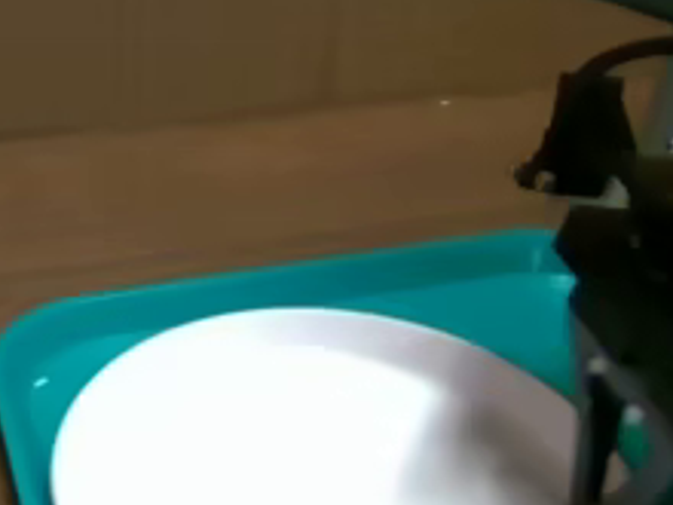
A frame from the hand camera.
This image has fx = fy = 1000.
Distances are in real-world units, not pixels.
What is the direct line distance between pixel x=154, y=301 and pixel x=182, y=38?
About 24.2 cm, straight-line.
What is the direct line distance between pixel x=429, y=289 and pixel x=32, y=172?
About 23.7 cm, straight-line.
What is the direct line distance between pixel x=65, y=270 and pixel x=237, y=414?
About 14.0 cm, straight-line.
I'm checking: pixel x=182, y=38 further than 100 cm from the camera?
No.
How much more distant from the viewpoint is pixel x=32, y=172 than pixel x=429, y=289?
About 7.6 cm.
Quick one: depth of pixel x=573, y=154?
The depth is 35.4 cm.
